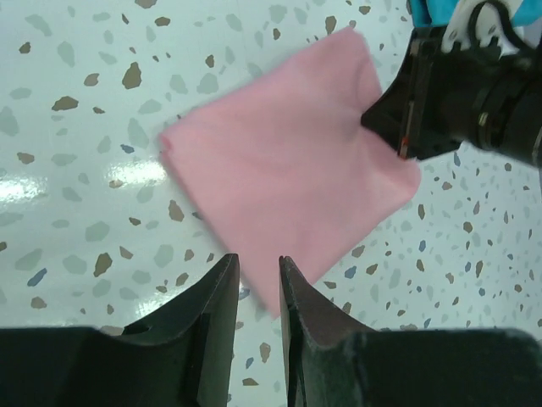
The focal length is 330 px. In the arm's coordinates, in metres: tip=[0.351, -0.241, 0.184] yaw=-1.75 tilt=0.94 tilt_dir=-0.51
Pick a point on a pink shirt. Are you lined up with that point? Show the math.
Pink shirt: at (280, 160)
Spot straight below the gripper: (189, 237)
Offset right in the image: about 0.086 m
Offset up in the image: about 0.075 m
Image right, in the arm's axes = (cos(yaw), sin(yaw)) = (cos(-1.75), sin(-1.75)) = (-0.178, -0.984)
Image up, in the arm's axes = (-sin(yaw), cos(yaw)) = (0.984, -0.178)
Move = offset right * image right + offset up * image up = 0.086 * (-0.178, -0.984) + 0.075 * (0.984, -0.178) = (0.058, -0.098) m
Goal = tip + move = (0.351, -0.241) + (0.058, -0.098) = (0.409, -0.339) m
Distance to move = sqrt(0.058^2 + (-0.098)^2) = 0.114 m
Lined up (within 0.02 m)? 0.114 >= 0.02, so no
